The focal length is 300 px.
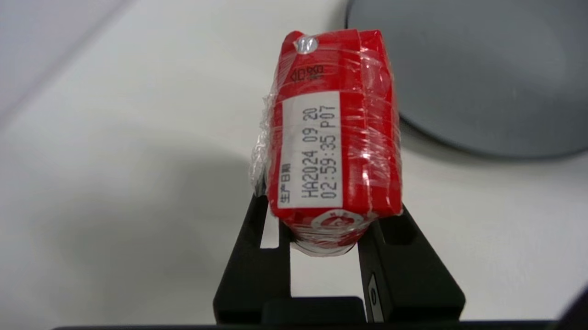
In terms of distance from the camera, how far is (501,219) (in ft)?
0.687

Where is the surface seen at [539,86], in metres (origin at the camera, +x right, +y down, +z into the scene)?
(0.202, -0.069, 0.245)

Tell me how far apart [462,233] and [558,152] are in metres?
0.096

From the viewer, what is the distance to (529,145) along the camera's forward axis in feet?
0.730

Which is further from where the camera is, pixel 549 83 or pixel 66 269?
pixel 549 83

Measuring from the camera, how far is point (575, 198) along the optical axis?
213mm

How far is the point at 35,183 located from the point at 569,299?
39.2cm

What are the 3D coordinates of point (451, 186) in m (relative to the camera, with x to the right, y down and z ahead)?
(0.114, 0.013, 0.220)

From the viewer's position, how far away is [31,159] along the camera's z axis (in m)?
0.243

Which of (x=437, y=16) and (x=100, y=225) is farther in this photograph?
(x=437, y=16)

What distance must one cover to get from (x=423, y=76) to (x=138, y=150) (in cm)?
24.9

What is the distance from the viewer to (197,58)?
0.280 m

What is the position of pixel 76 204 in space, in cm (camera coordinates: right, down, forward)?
(-17.0, 2.7, 22.5)

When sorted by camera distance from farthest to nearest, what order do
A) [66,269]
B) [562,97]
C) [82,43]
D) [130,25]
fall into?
[130,25] > [82,43] > [562,97] > [66,269]

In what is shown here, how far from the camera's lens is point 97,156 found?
24.2cm

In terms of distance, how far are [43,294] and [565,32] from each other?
461 millimetres

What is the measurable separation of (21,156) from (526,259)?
39.4cm

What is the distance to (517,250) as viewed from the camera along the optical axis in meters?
0.201

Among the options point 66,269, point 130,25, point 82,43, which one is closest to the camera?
point 66,269

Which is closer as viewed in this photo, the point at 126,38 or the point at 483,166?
the point at 483,166

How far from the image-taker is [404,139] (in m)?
0.237

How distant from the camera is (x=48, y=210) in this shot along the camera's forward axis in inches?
8.81
